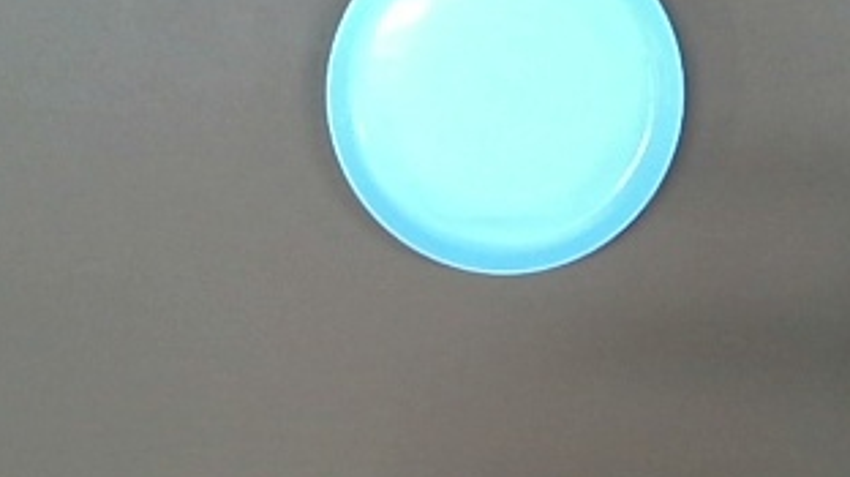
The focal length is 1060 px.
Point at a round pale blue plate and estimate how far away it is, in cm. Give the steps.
Location: (502, 77)
Edge pixels: (328, 94), (682, 94)
Size in the image = 682 - 328 = 354 px
Physical size ≈ 18.5 cm
Distance = focal length × physical size / size in the image = 1060 × 18.5 / 354 = 55.4 cm
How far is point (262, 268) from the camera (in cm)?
58.4
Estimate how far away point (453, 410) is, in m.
0.60
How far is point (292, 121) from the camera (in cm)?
56.8
